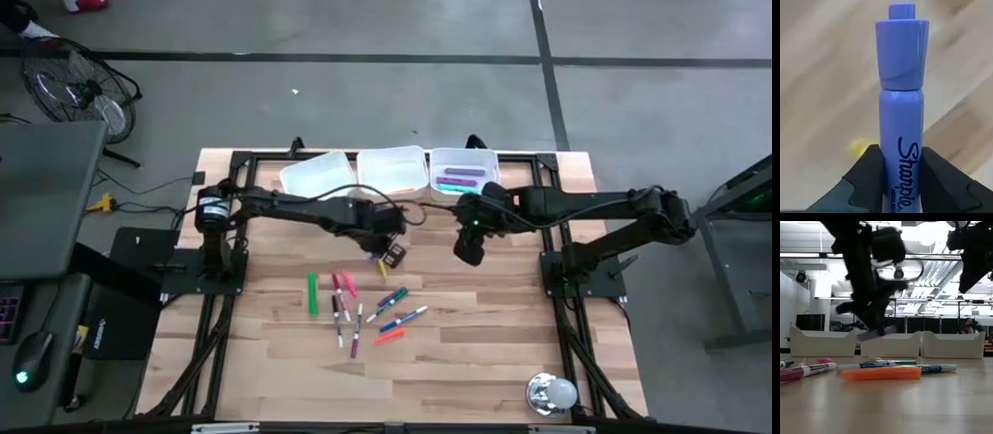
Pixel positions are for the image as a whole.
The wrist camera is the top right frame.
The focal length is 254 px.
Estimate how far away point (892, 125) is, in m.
0.083
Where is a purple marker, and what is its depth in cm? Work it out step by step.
Location: (902, 130)
Edges: (880, 129), (922, 129)
Span in the image = 922 - 880 = 42 px
Real span ≈ 1.4 cm
Depth = focal length × real span / span in the image = 254 × 1.4 / 42 = 8.5 cm
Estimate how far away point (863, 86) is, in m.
0.148
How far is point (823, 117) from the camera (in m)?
0.146
